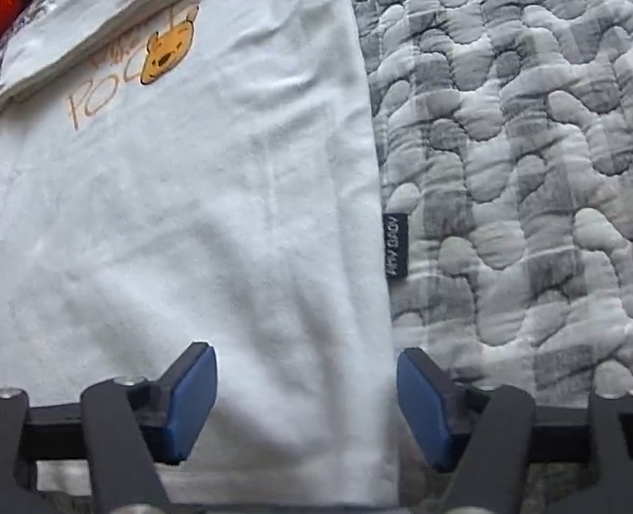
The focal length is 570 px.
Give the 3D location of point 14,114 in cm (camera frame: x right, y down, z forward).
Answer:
(-26.8, -12.3, 44.1)

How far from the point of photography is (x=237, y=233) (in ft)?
0.785

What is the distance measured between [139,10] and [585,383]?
1.257 feet

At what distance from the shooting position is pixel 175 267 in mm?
253

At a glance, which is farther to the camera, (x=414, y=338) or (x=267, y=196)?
(x=267, y=196)

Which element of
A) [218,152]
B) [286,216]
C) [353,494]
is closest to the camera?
[353,494]

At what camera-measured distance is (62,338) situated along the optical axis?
285mm

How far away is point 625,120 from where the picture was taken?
6.68 inches

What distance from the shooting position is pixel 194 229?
256mm

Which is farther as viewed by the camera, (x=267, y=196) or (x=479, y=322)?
(x=267, y=196)

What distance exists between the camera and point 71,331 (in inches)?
11.09

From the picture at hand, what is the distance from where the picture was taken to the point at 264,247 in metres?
0.227

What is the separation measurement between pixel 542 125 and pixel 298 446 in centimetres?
14.0

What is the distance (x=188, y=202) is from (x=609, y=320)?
0.633 ft

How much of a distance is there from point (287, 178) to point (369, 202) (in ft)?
0.152

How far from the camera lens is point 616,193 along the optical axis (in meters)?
0.163

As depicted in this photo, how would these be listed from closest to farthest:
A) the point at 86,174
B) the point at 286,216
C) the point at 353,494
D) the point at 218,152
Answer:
the point at 353,494
the point at 286,216
the point at 218,152
the point at 86,174

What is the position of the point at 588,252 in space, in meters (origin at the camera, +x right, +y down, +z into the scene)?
(0.084, 0.000, 0.161)

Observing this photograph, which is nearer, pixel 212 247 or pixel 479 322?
pixel 479 322

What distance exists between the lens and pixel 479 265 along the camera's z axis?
0.181 m

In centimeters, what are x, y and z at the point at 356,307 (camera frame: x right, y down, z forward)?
(1.4, 1.7, 19.4)

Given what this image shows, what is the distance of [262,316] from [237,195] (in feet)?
0.209

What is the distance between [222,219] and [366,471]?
128mm
